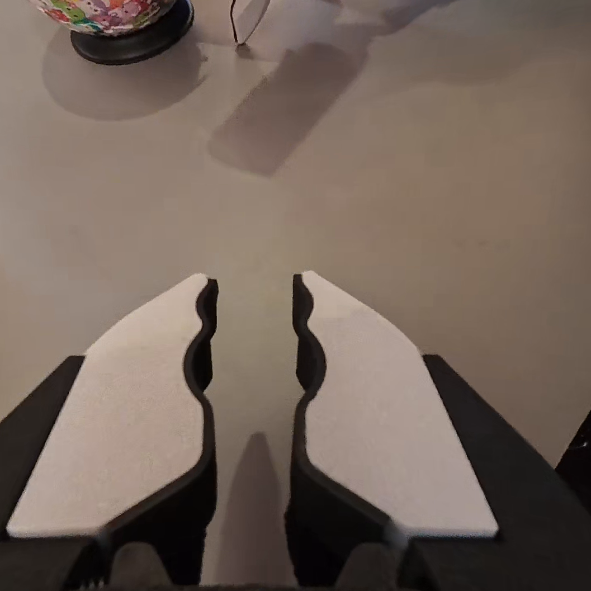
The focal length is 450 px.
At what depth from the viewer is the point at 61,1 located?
9.99 inches

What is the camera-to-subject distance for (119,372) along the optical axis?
86 millimetres

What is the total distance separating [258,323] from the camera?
0.215 meters

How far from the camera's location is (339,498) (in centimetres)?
6.6

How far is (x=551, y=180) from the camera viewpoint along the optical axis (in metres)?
0.245

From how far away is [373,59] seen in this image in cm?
29.4

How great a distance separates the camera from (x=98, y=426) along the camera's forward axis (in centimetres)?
7.4

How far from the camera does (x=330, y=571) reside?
16.7 centimetres
